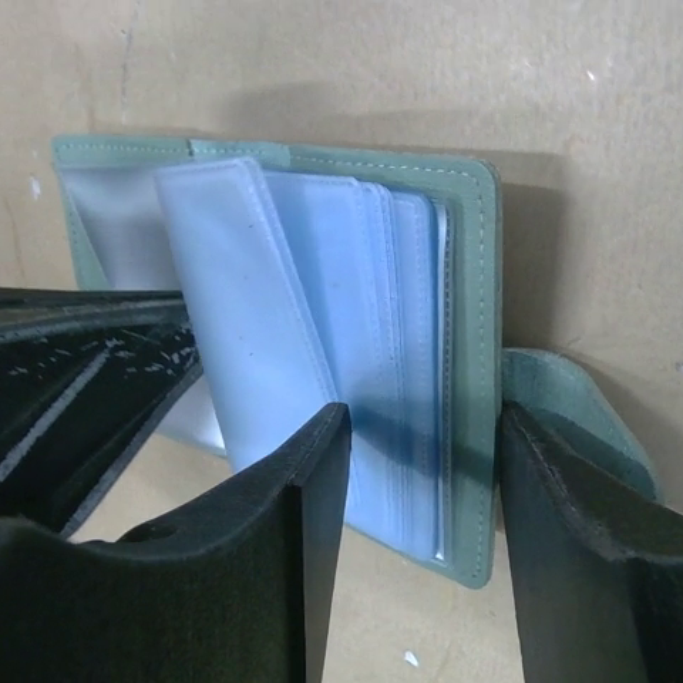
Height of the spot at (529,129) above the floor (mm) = 0
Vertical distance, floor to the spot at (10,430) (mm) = 65
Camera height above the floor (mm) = 126
